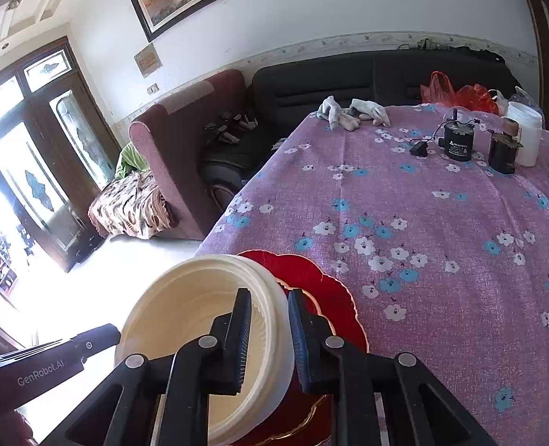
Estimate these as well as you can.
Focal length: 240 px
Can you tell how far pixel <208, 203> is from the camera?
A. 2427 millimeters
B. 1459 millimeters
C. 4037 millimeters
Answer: B
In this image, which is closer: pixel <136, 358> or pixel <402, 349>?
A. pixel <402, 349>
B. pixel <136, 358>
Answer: B
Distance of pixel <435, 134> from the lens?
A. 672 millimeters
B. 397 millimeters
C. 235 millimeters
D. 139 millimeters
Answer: B
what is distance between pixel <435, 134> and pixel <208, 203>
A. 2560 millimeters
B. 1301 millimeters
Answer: B
